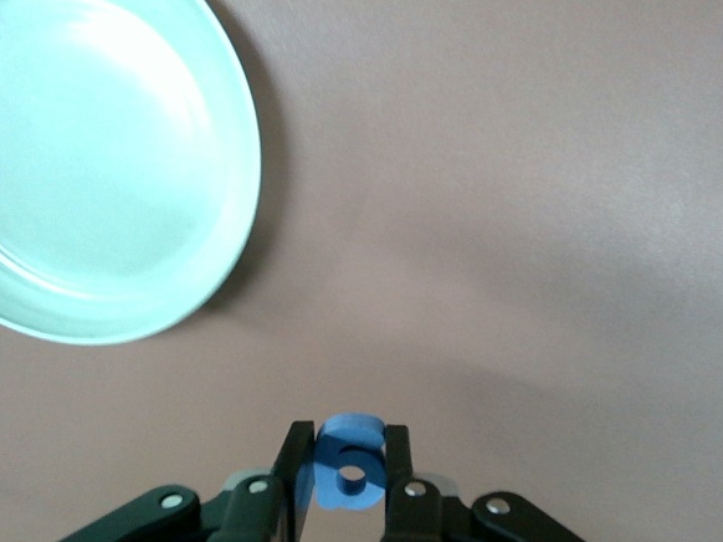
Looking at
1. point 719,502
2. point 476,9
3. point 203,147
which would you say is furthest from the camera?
point 719,502

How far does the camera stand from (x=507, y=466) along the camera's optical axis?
0.286 meters

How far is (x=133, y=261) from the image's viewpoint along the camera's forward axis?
26.3cm

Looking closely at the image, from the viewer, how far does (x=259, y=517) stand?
102 mm

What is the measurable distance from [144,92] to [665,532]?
394mm

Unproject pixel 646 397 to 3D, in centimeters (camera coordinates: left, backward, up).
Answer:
(-16.4, -26.7, -7.3)

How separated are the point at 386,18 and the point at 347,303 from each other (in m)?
0.143

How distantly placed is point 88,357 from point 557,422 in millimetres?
279

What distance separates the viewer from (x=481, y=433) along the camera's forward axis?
281 millimetres

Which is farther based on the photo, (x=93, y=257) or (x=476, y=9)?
(x=93, y=257)

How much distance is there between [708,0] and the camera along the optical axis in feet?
0.703

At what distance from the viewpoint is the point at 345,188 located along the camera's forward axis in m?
0.249

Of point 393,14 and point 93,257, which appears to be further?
point 93,257

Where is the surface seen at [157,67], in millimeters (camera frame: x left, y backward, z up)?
(99, -237, 98)

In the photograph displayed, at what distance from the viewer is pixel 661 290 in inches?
9.85

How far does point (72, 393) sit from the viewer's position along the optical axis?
295mm

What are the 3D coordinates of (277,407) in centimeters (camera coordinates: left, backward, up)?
(5.0, -28.7, -8.1)

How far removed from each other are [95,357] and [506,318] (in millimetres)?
240

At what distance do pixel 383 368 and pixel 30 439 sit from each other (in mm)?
230

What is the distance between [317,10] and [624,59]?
14.6 cm

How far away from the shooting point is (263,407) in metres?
0.287

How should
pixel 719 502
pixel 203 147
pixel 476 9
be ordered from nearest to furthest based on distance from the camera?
1. pixel 476 9
2. pixel 203 147
3. pixel 719 502

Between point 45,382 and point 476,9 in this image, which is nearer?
point 476,9
